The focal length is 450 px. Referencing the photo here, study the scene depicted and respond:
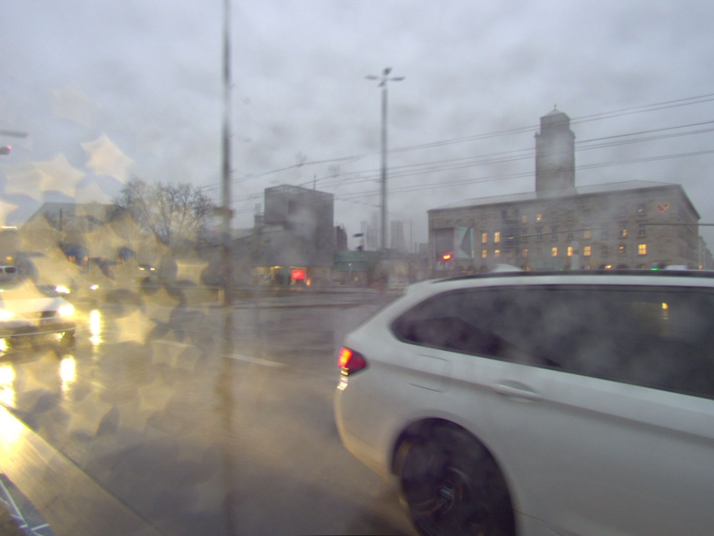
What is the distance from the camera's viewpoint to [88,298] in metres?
21.5

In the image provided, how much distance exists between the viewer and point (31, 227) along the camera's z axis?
3540 centimetres

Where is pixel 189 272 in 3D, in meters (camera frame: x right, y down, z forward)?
(-28.72, 0.71, 76.49)

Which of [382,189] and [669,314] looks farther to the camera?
[382,189]

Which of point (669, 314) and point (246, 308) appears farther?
point (246, 308)

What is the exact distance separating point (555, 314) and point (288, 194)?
197ft

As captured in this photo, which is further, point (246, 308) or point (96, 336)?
point (246, 308)

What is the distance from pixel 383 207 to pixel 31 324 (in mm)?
21848

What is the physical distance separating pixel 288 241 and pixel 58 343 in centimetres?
5004

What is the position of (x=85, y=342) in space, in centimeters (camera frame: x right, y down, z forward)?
(-605, 160, 992)

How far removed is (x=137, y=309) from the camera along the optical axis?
20162 mm

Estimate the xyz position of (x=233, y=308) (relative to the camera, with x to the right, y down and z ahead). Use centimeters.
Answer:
(-510, 161, 1833)

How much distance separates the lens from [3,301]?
10.9 meters

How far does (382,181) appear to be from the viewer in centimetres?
2981

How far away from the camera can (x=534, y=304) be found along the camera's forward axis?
7.65 feet

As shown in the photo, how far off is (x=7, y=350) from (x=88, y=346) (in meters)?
2.60

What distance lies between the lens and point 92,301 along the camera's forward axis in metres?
21.8

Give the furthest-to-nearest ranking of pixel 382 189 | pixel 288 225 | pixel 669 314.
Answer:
pixel 288 225 → pixel 382 189 → pixel 669 314

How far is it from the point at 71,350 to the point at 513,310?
9484 mm

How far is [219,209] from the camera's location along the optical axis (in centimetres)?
1927

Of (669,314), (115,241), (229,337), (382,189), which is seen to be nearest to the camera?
(669,314)

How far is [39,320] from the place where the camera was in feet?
35.4

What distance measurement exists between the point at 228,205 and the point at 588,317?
60.6 ft
